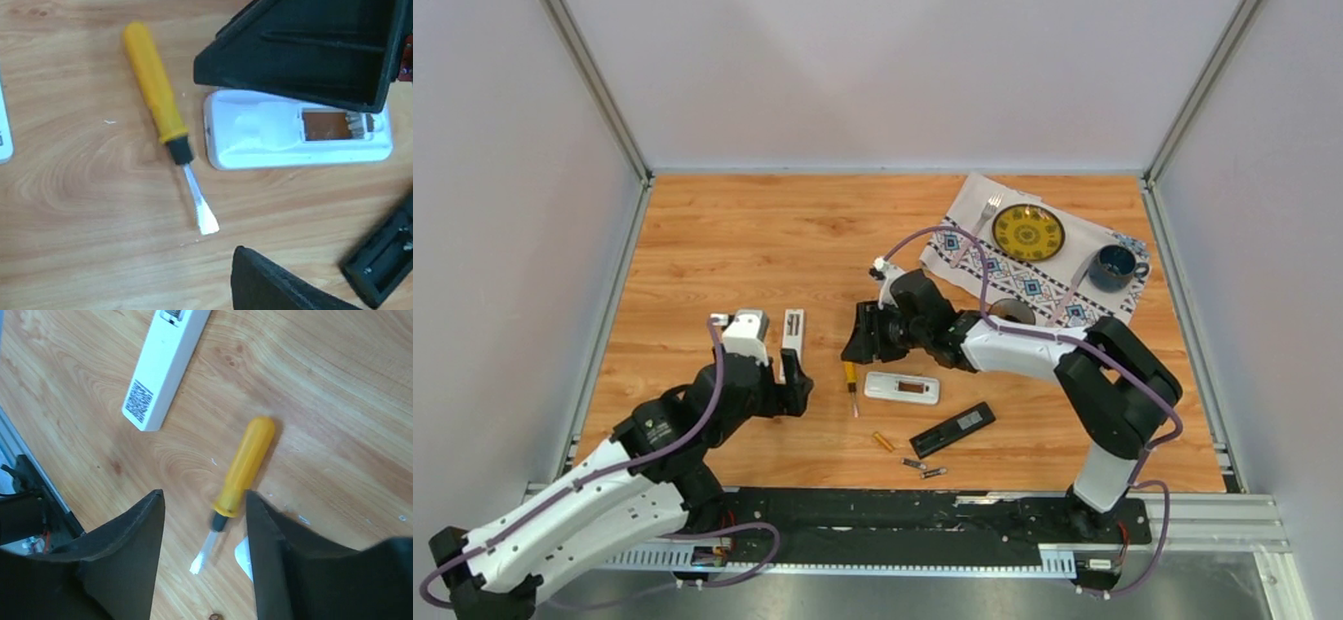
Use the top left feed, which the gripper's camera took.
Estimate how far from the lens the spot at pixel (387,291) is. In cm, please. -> roughly 35.1 centimeters
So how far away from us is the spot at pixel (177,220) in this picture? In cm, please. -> roughly 30.3 centimeters
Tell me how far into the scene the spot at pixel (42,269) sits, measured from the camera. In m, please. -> roughly 0.262 meters
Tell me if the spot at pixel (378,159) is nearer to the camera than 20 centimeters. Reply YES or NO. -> NO
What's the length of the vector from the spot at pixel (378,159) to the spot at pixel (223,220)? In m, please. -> roughly 0.116 meters
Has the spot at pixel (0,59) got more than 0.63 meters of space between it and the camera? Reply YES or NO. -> NO
